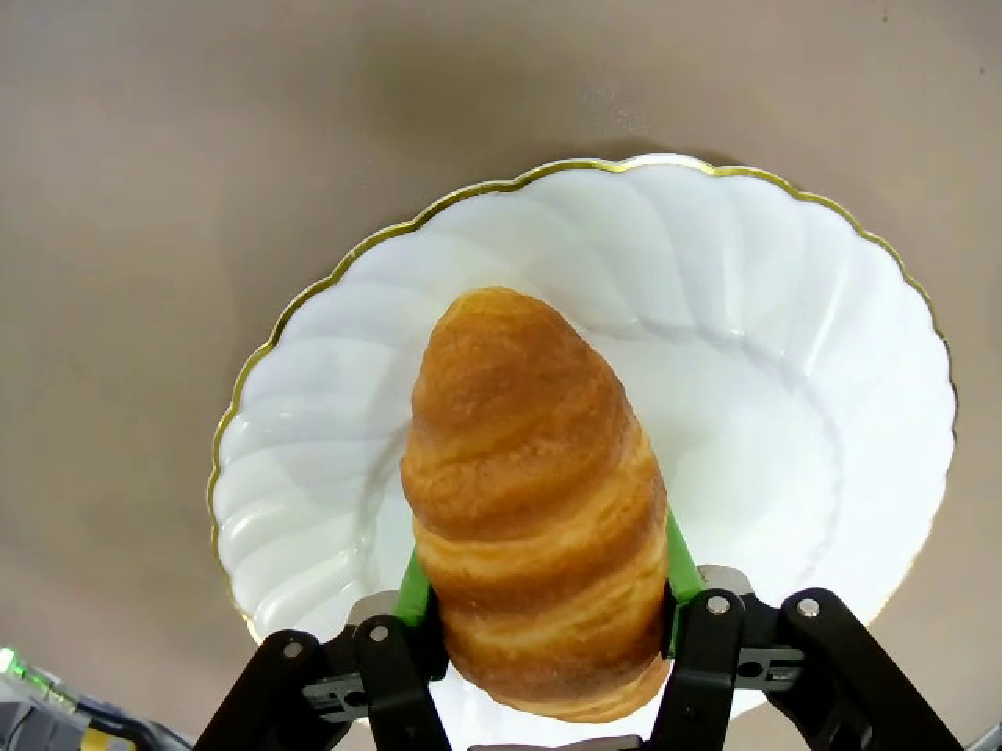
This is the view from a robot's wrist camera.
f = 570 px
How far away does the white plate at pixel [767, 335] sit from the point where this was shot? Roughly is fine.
In camera coordinates, the white plate at pixel [767, 335] has a depth of 12 cm.
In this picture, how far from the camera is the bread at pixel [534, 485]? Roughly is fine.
The estimated depth of the bread at pixel [534, 485] from the camera is 10 cm.
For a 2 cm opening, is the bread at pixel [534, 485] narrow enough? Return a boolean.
False
